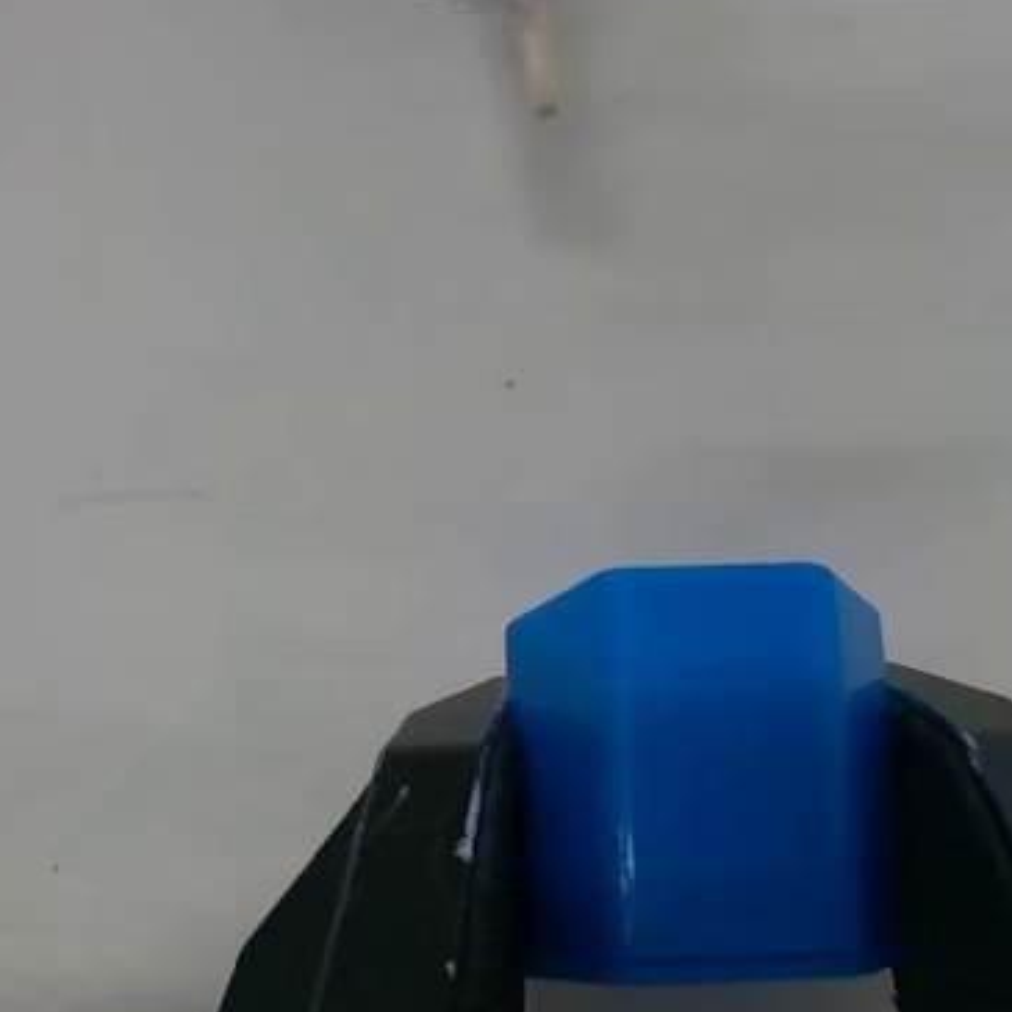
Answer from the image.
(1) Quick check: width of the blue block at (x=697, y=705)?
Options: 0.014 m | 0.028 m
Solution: 0.028 m
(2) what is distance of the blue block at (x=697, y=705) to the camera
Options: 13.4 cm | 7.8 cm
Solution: 7.8 cm
